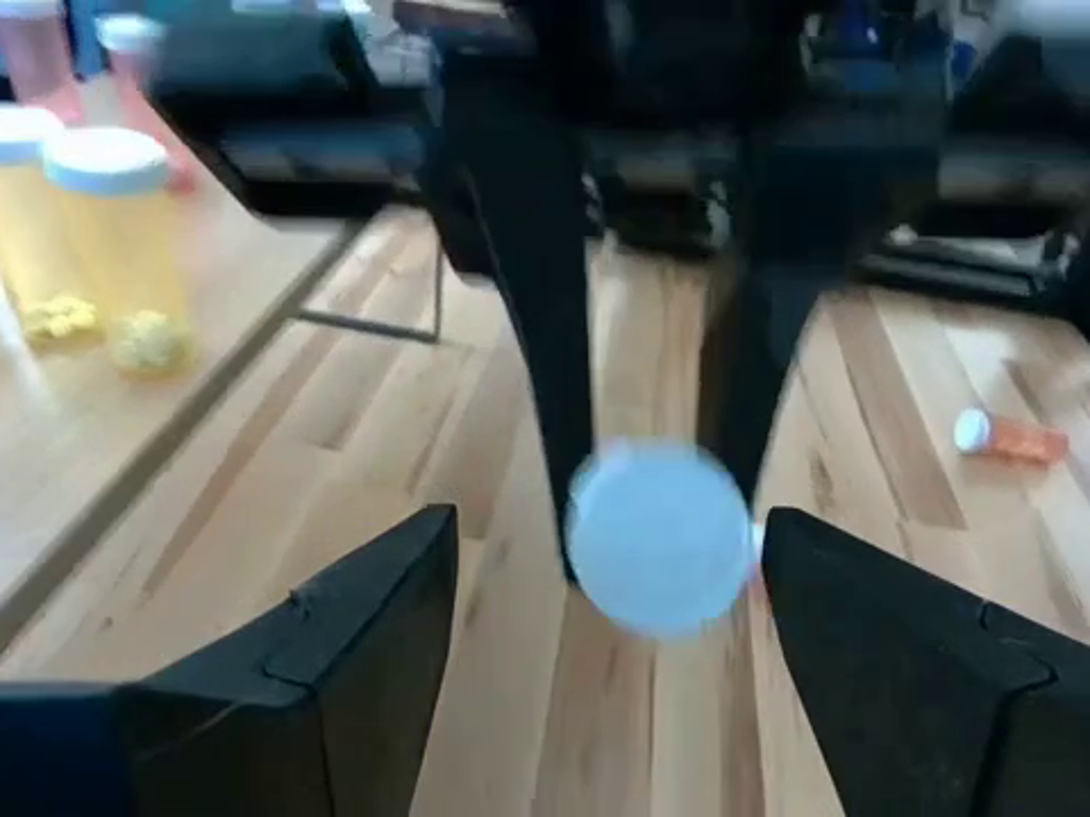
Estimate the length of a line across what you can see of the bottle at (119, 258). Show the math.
Physical size: about 6.6 cm
Endpoints: (101, 127), (135, 373)
Size in pixels = sqrt((135 - 101)^2 + (373 - 127)^2) = 248 px
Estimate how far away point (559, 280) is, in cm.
13.5
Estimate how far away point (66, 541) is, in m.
0.16
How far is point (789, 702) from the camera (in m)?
0.32
